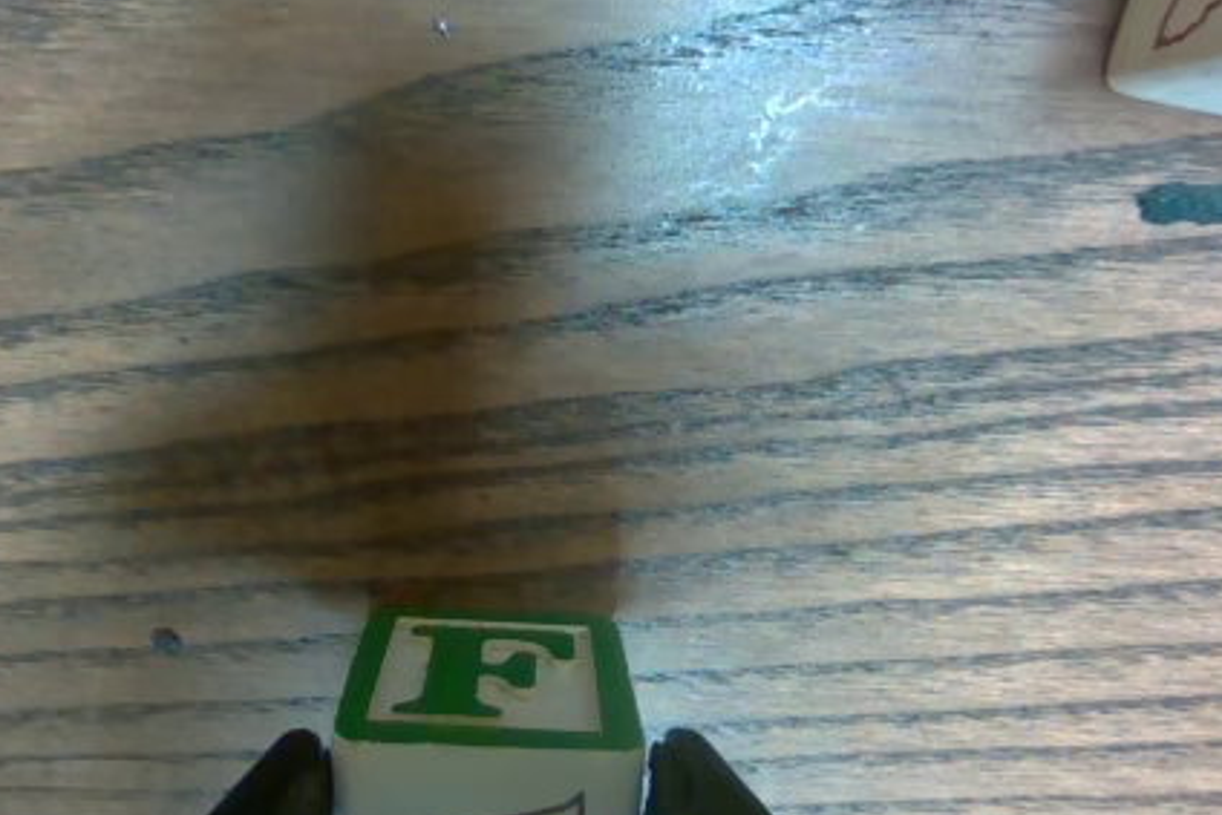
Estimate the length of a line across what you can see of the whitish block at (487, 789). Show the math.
Real size ≈ 2.7 cm
Opposite edges: (338, 789), (638, 789)
Size in pixels = 638 − 338 = 300 px
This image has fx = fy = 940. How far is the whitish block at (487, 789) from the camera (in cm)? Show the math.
Depth = focal length × real size / size in pixels = 940 × 2.7 / 300 = 8.5 cm
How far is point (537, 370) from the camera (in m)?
0.106
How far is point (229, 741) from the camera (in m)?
0.120
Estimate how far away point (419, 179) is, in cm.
10.1
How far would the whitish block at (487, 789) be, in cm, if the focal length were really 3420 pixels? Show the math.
Depth = focal length × real size / size in pixels = 3420 × 2.7 / 300 = 30.8 cm
